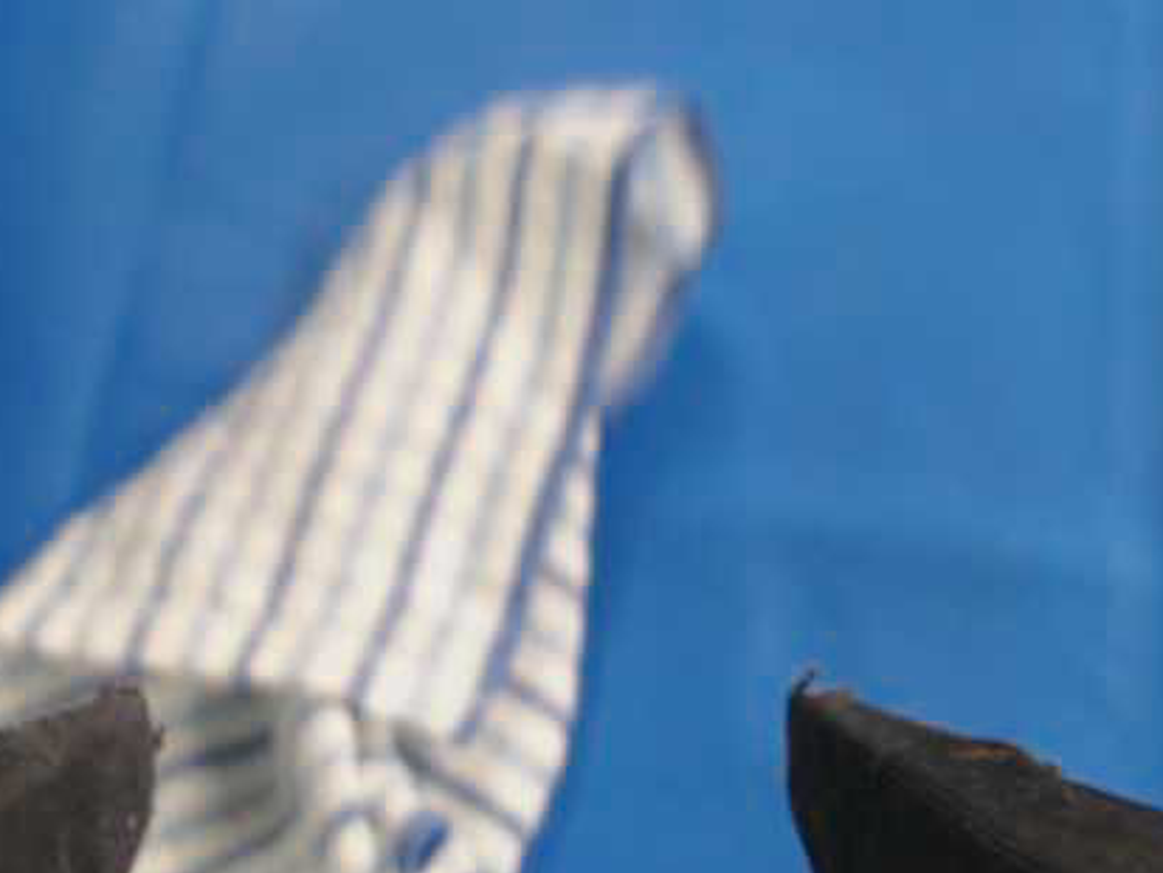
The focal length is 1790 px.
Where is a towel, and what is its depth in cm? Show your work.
Position in the image: (336, 584)
Edge pixels: (72, 521), (576, 708)
Apparent span = sqrt((576 - 72)^2 + (708 - 521)^2) = 538 px
Real span ≈ 13.5 cm
Depth = focal length * real span / apparent span = 1790 * 13.5 / 538 = 44.9 cm
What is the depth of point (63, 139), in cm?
50.3
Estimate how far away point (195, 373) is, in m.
0.469
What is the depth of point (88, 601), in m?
0.435
